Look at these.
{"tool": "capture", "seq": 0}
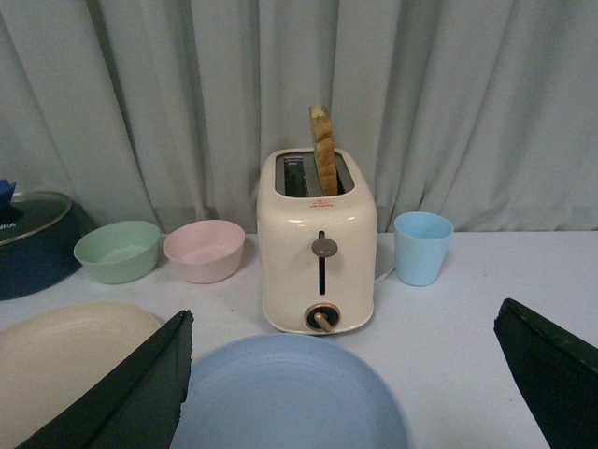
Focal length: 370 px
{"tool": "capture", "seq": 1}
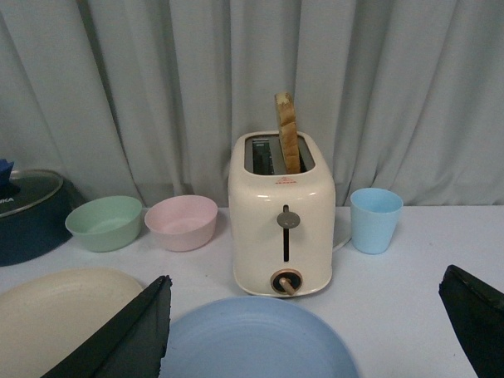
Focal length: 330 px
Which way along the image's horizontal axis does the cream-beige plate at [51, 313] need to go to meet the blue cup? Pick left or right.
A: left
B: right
B: right
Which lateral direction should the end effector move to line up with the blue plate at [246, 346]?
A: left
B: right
A: left
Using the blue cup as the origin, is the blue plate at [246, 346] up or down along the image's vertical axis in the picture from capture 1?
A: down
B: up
A: down
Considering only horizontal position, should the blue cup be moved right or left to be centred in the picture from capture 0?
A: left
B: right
A: left
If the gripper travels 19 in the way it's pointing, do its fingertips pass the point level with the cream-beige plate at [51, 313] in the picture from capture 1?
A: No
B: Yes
B: Yes
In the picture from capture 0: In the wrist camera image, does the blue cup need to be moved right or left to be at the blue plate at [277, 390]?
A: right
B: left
B: left
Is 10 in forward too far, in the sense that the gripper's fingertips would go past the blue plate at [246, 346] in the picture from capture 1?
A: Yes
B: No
A: Yes
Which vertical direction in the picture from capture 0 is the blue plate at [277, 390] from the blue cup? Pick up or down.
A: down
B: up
A: down
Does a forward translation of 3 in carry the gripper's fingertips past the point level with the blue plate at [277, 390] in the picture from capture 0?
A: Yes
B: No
B: No
